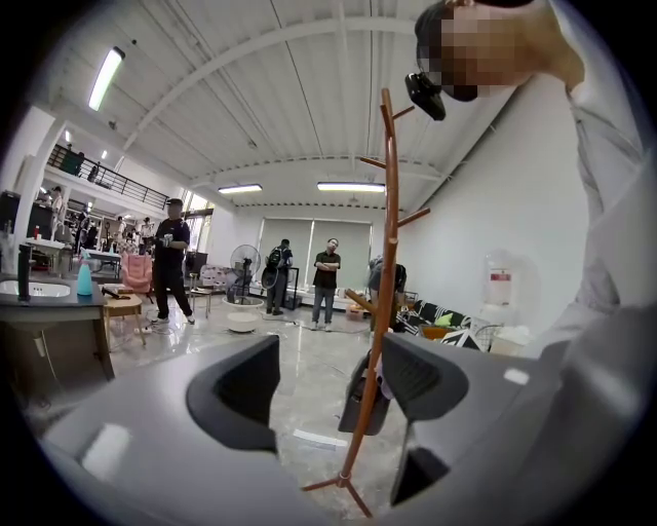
How far from the camera would you say the whole rack @ x=377, y=310 is? Round it.
Depth: 1 ft.

How far from the camera would you say the spot at pixel x=295, y=293 is? Round it.
Depth: 12 ft.

How far from the camera would you say the spot at pixel x=347, y=260 is? Round it.
Depth: 14 ft.

How far from the camera would you say the spot at pixel x=311, y=221 is? Round it.
Depth: 14 ft.

How far from the camera would you say the spot at pixel x=294, y=333 is? Round it.
Depth: 7 ft.

How far from the camera would you say the spot at pixel x=269, y=158 is? Round it.
Depth: 8 ft.

Tell me the distance from the viewpoint to the spot at pixel x=258, y=179. Round it.
Roughly 10 ft from the viewpoint.

Find the depth of the spot at pixel x=316, y=154. Round it.
I'd say 7 ft.

